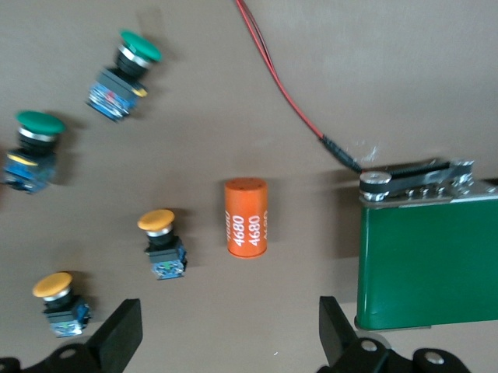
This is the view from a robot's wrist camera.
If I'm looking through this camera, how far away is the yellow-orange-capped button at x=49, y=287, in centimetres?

roughly 35.7 centimetres

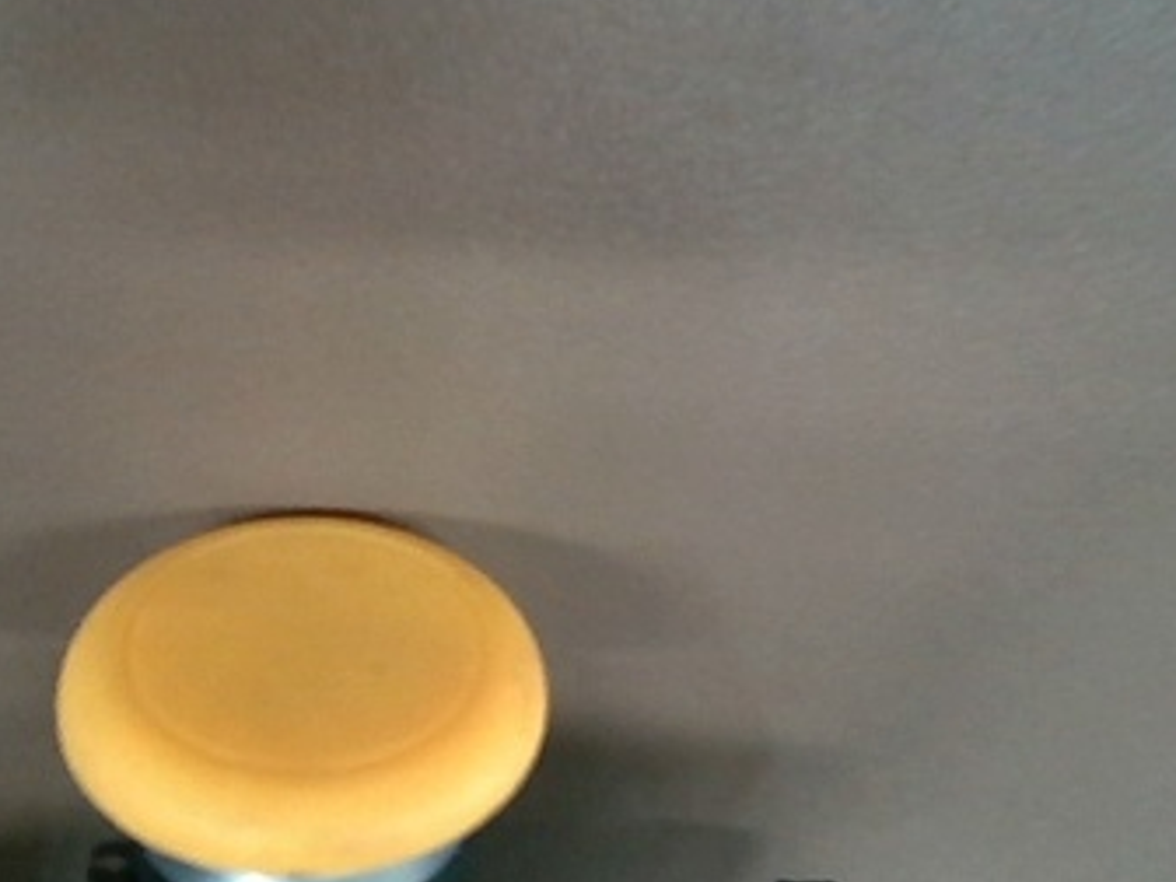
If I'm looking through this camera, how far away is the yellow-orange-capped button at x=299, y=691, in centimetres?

roughly 10.7 centimetres

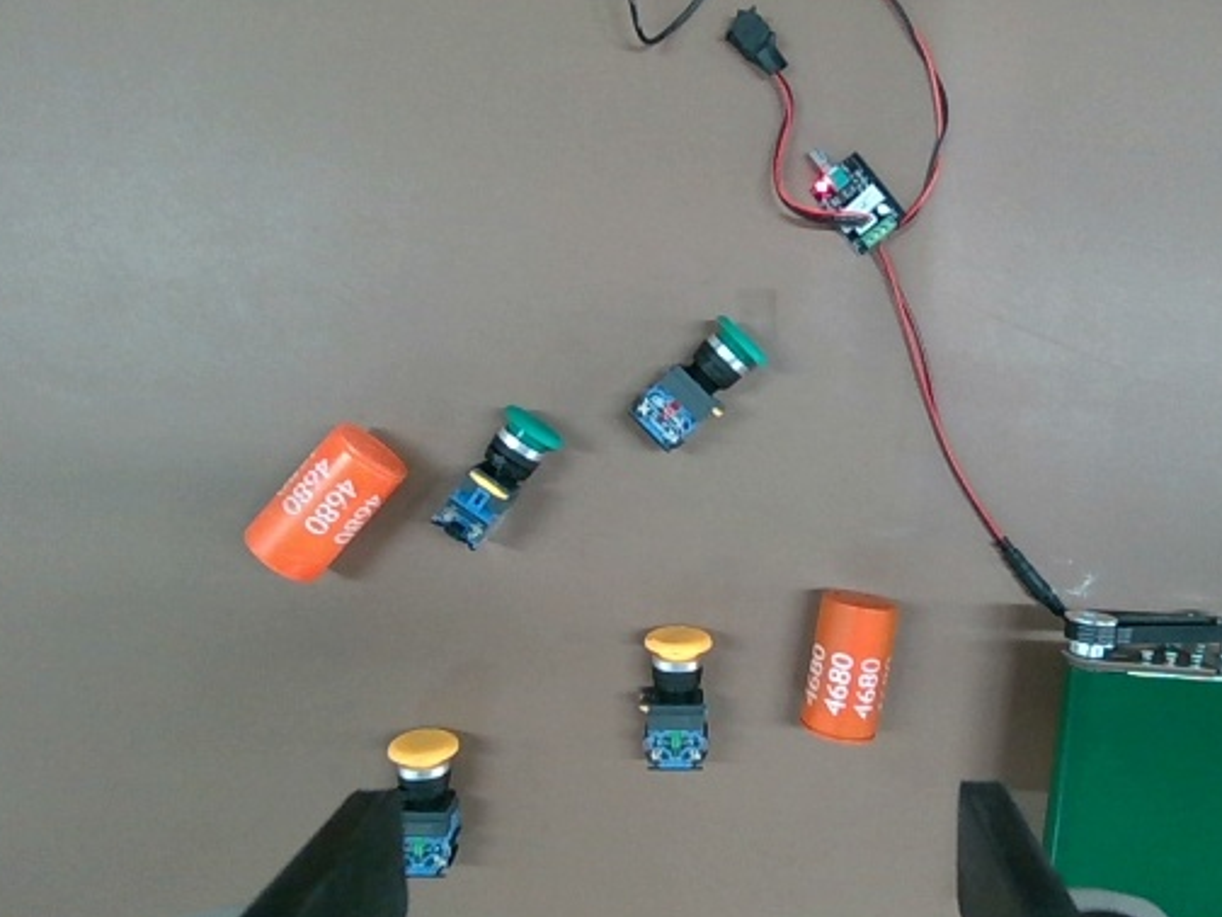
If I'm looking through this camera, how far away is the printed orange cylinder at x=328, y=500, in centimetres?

roughly 50.4 centimetres

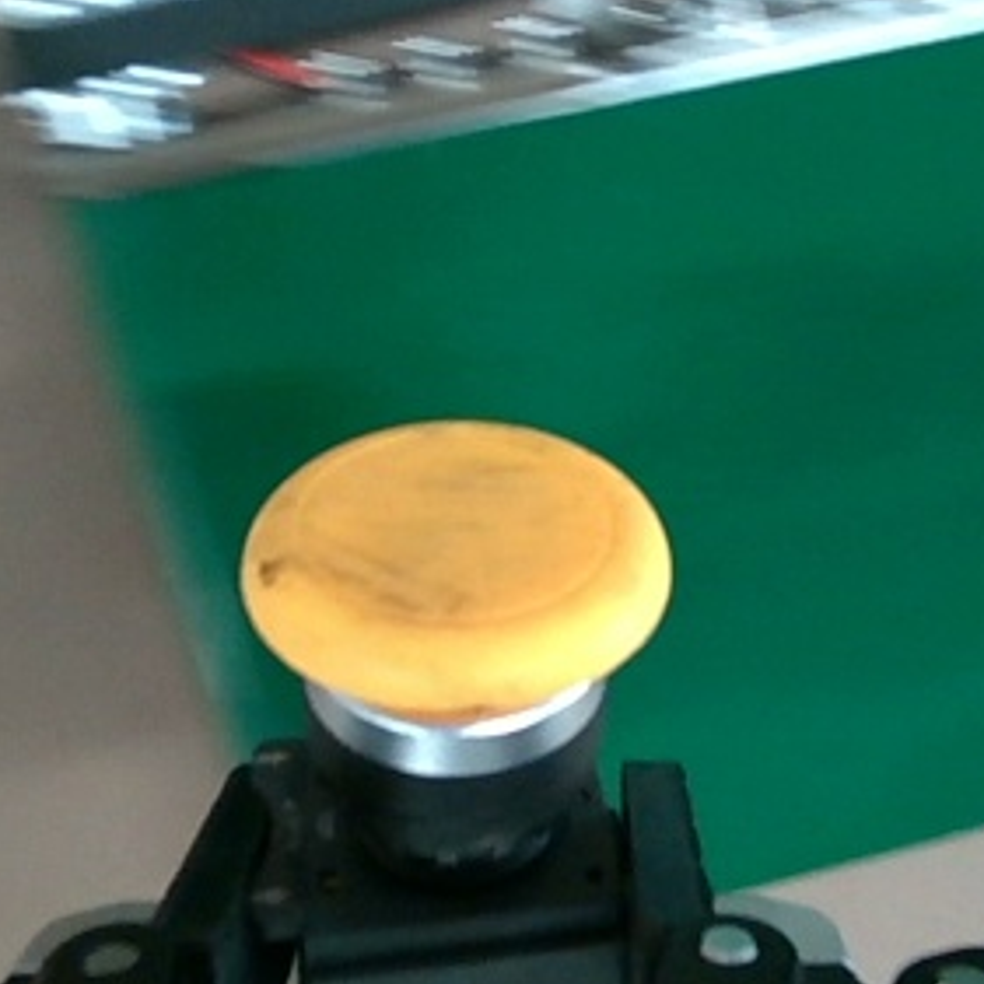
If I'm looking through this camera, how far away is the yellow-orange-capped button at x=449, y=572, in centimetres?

roughly 12.2 centimetres

